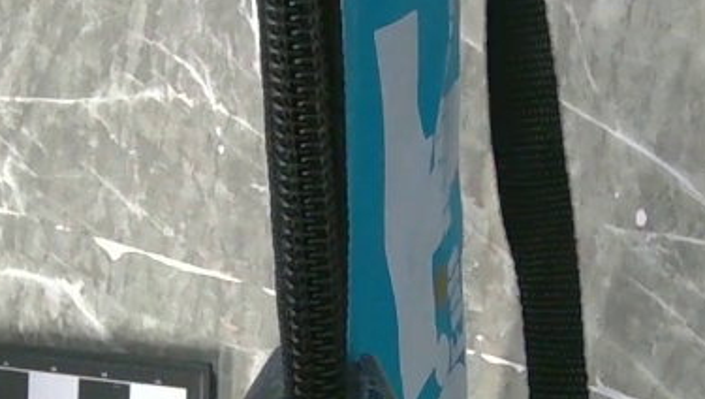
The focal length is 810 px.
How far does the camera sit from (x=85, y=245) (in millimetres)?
490

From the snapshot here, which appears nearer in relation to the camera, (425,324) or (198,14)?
(425,324)

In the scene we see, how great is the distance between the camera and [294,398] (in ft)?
0.34

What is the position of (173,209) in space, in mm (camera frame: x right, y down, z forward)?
(-102, 7, 470)

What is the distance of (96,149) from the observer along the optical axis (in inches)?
19.32

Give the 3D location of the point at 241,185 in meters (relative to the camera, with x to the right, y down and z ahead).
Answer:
(-0.061, -0.007, 0.455)

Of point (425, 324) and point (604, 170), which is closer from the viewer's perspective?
point (425, 324)

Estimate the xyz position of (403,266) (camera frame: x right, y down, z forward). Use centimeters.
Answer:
(1.0, 1.4, 16.3)

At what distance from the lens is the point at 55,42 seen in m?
0.51

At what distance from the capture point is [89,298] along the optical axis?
48.6 centimetres

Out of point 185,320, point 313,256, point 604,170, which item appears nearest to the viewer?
point 313,256

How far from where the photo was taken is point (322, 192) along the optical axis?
0.338ft

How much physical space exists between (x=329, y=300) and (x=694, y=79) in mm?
325

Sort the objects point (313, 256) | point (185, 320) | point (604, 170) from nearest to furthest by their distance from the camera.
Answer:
1. point (313, 256)
2. point (604, 170)
3. point (185, 320)

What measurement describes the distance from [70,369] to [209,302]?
0.299 ft

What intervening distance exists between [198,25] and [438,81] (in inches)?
12.28

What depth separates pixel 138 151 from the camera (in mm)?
480

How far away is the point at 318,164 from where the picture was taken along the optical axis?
103 millimetres

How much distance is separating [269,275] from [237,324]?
1.32 inches

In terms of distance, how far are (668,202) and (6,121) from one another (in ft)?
1.29

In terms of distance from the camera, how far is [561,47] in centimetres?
39.9

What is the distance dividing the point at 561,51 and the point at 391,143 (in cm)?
27.0
